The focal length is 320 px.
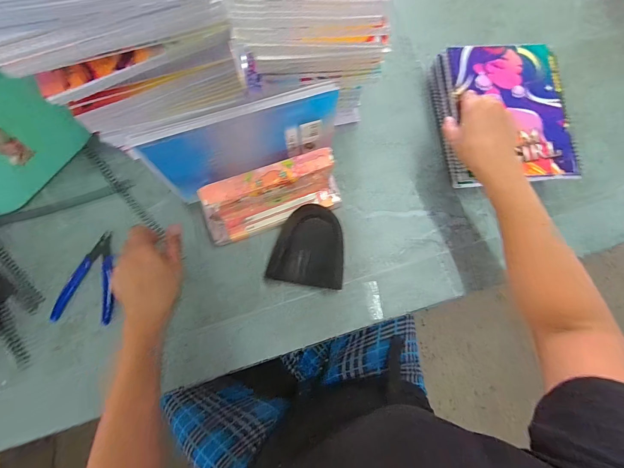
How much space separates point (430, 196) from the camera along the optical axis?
1.568 ft

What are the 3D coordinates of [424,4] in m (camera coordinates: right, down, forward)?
(0.191, -0.392, 0.548)

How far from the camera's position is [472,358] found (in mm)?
1297

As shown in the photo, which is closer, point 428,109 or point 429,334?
point 428,109

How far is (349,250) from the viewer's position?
44.9 cm

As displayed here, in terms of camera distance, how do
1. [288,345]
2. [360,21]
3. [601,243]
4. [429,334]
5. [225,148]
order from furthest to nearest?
[429,334] > [601,243] > [288,345] > [225,148] > [360,21]

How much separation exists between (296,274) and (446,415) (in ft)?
3.744

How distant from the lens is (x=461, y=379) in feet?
4.191

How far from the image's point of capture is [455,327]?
51.11 inches

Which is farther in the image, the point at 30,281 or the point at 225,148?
the point at 30,281

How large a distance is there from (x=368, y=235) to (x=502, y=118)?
21.1 centimetres

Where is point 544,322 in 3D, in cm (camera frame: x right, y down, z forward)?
(25.6, 9.8, 35.4)

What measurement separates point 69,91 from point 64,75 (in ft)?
0.046

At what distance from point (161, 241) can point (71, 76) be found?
0.186 metres

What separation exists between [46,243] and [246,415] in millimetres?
407

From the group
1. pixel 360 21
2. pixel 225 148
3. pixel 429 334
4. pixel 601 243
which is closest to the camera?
pixel 360 21

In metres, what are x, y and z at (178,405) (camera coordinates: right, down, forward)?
(-0.243, 0.311, 0.585)

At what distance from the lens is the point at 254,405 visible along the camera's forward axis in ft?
1.807

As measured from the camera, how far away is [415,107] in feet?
1.659

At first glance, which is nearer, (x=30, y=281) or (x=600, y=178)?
(x=30, y=281)

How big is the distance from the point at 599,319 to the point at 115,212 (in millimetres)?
601

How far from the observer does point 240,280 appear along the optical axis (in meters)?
0.447

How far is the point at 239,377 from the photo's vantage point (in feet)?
2.075
